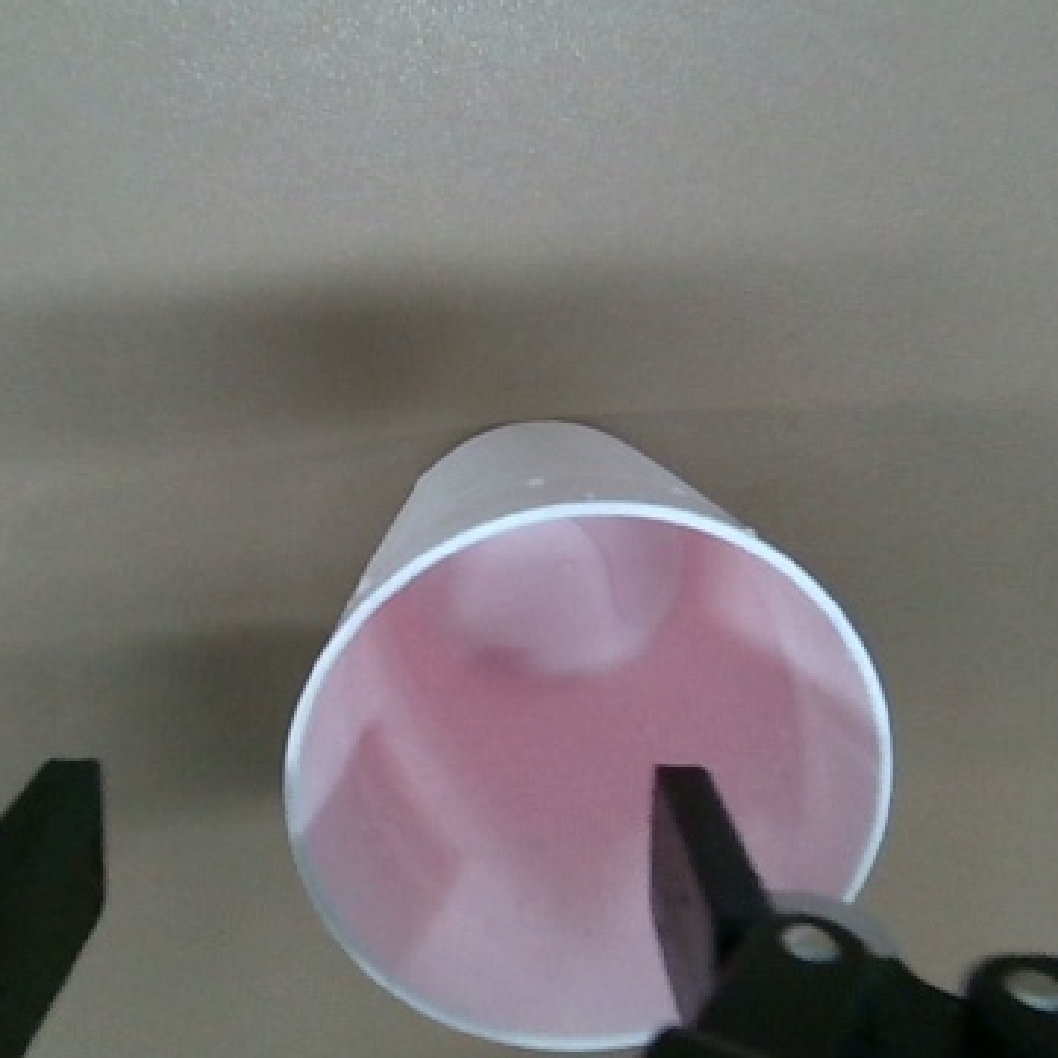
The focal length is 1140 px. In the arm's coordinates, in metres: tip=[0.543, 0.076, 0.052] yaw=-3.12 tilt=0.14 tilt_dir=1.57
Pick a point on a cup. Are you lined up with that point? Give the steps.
Cup: pixel (512, 689)
Where the gripper would land: (378, 807)
Error right in the image ≈ 0.022 m
Error up in the image ≈ -0.009 m (measured parallel to the ground, though from here the point appears above the landing spot)
Image right, in the arm's axes = (cos(yaw), sin(yaw)) = (cos(-3.12), sin(-3.12)) = (-1.000, -0.022)
Image up, in the arm's axes = (-sin(yaw), cos(yaw)) = (0.022, -1.000)
Move = error right · image right + error up · image up = 0.022 · (-1.000, -0.022) + (-0.009) · (0.022, -1.000) = (-0.022, 0.009) m
New position = tip + move = (0.543, 0.076) + (-0.022, 0.009) = (0.521, 0.085) m
Length of the move = √((-0.022)² + 0.009²) = 0.024 m
Lined up (within 0.02 m)? 0.024 ≥ 0.02, so no
